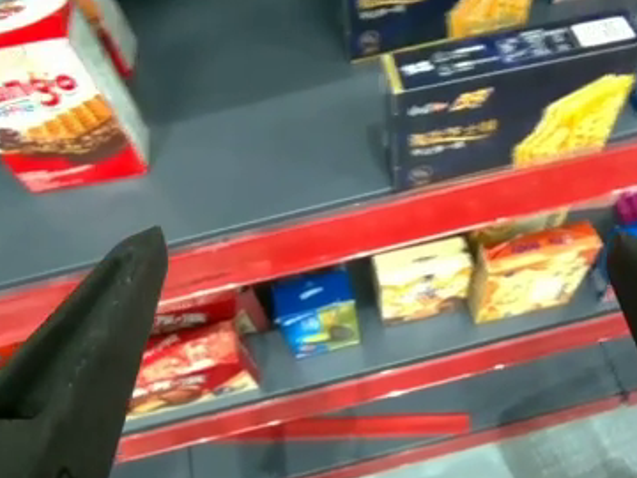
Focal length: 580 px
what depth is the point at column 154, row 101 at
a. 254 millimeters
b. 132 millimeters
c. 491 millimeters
c. 491 millimeters
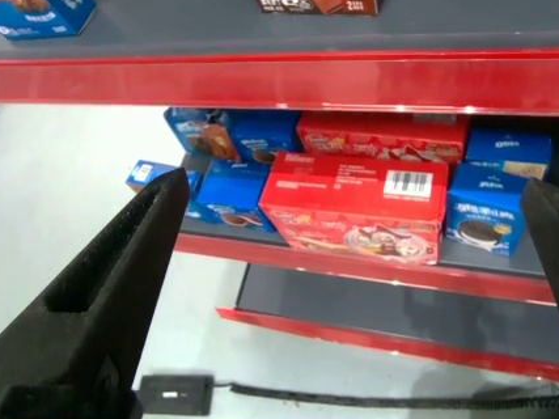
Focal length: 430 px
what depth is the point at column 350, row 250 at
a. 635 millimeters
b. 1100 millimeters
a. 635 millimeters
